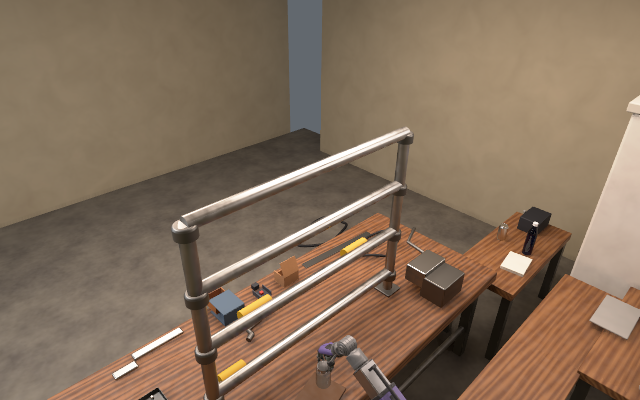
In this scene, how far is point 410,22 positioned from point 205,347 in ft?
13.574

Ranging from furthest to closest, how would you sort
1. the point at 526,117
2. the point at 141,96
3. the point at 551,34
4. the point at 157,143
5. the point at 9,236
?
1. the point at 157,143
2. the point at 141,96
3. the point at 9,236
4. the point at 526,117
5. the point at 551,34

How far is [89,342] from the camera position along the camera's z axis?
133.25 inches

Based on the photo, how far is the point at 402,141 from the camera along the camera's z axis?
2.217 meters

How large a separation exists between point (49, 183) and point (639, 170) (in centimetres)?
539.0

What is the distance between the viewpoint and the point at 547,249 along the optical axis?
11.002 ft

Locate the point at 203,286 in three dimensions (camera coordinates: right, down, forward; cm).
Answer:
(-43.1, 32.0, 163.0)

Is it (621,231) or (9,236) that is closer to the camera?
(621,231)

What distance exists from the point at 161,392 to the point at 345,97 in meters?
4.485

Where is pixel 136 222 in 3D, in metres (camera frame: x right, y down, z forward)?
(-2.009, 0.246, 4.826)

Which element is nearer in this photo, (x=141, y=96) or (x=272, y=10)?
(x=141, y=96)

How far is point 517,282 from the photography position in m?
3.021

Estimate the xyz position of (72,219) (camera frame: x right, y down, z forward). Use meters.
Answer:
(-2.730, 0.215, 4.861)

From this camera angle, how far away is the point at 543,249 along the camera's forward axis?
11.000ft

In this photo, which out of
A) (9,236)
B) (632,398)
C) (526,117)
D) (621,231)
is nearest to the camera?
(632,398)

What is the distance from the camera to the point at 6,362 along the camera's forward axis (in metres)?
3.216

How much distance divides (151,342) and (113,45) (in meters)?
3.706

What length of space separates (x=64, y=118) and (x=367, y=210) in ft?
11.367

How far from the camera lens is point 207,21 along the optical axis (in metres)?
5.461

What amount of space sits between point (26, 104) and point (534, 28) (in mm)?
4909

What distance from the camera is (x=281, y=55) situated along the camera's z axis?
6.455 metres

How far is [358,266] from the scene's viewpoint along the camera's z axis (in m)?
2.959

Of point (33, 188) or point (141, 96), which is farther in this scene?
point (141, 96)
